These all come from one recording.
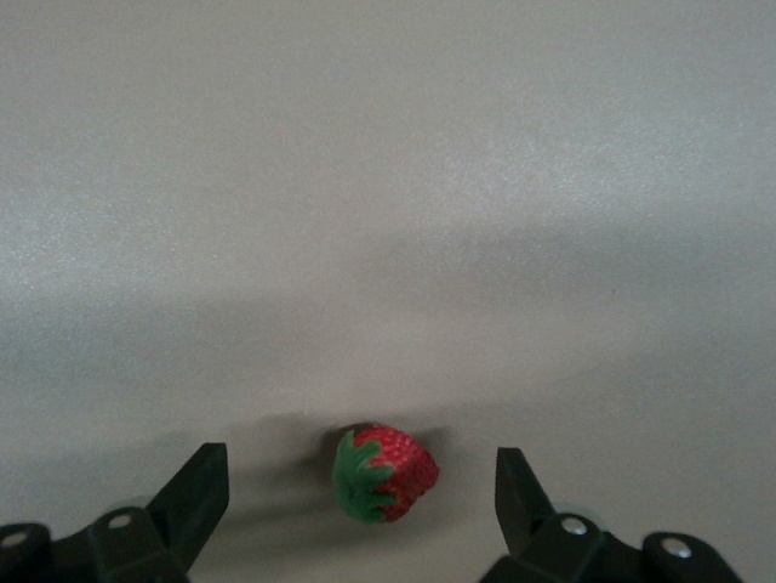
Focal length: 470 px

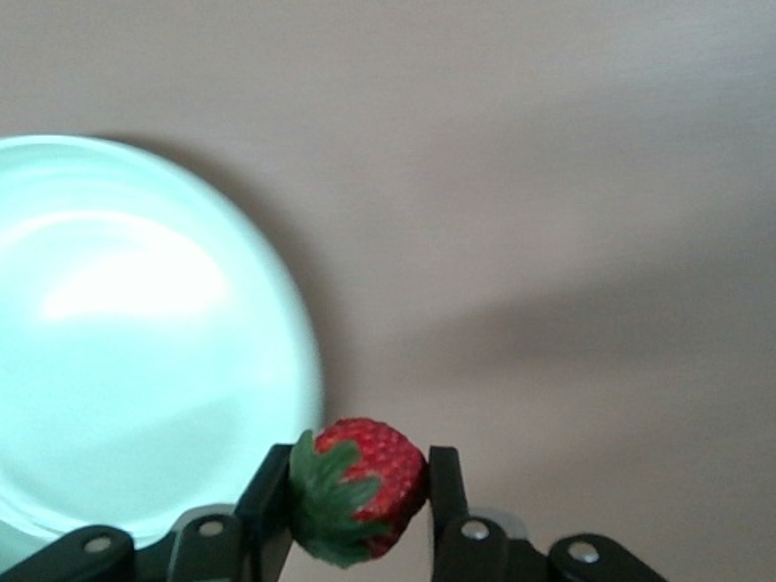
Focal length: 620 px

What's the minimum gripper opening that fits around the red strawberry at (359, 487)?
A gripper closing on the red strawberry at (359, 487) needs an opening of about 0.029 meters.
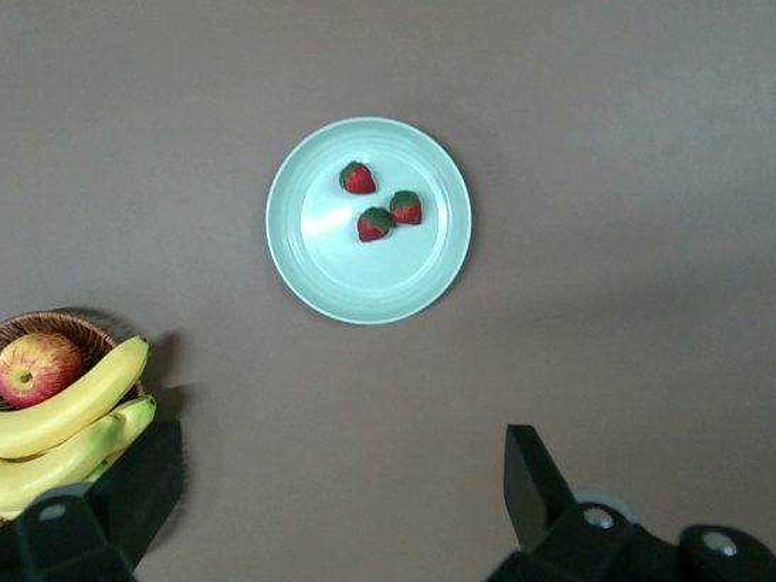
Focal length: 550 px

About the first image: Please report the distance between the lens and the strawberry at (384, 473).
Measured from the camera, the strawberry at (384, 473) is 0.148 meters away.
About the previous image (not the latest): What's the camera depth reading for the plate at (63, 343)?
In camera coordinates, the plate at (63, 343) has a depth of 0.262 meters.
